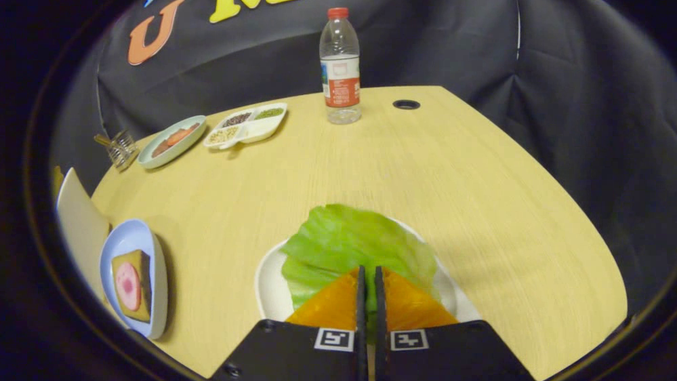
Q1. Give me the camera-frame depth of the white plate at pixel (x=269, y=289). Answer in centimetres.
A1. approx. 16.3 cm

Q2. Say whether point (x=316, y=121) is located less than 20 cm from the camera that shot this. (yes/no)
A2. no

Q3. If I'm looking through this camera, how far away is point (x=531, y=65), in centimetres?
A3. approx. 36.7 cm

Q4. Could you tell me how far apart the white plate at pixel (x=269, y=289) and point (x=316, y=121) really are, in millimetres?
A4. approx. 352 mm

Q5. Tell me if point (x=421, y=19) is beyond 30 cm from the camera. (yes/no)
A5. yes

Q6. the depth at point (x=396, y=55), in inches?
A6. approx. 21.7 in

